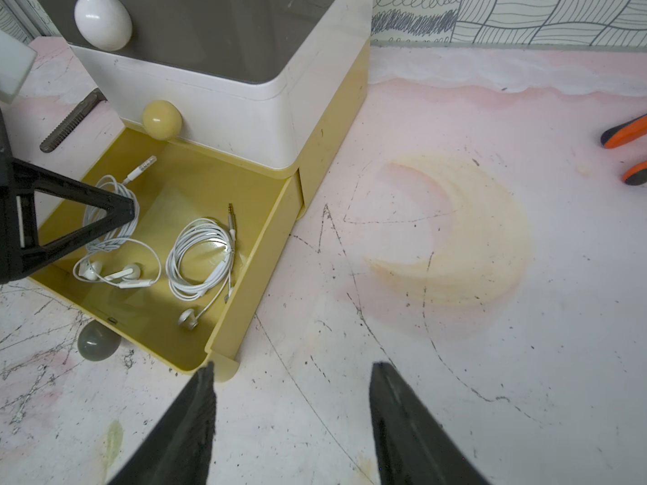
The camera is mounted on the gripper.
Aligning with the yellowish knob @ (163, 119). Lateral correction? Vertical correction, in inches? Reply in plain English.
It needs 3.8 in to the left and 1.6 in up.
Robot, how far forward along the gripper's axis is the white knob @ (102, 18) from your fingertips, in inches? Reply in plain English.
Around 5.2 in to go.
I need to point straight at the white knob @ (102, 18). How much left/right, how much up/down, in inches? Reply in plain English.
Correction is 4.2 in to the left and 3.9 in up.
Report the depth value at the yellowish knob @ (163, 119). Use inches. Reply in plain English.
Around 8.9 in.
